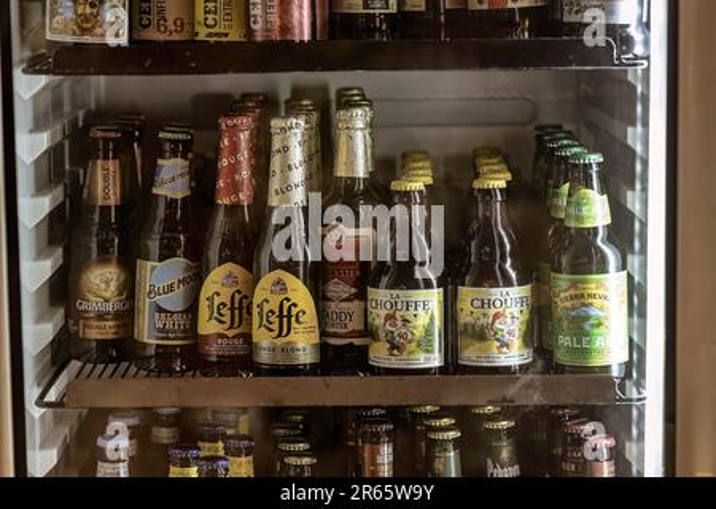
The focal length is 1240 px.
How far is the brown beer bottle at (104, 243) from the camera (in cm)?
168.2
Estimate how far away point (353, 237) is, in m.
1.614
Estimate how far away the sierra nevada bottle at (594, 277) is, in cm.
158.5
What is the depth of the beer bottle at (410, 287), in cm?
157.8
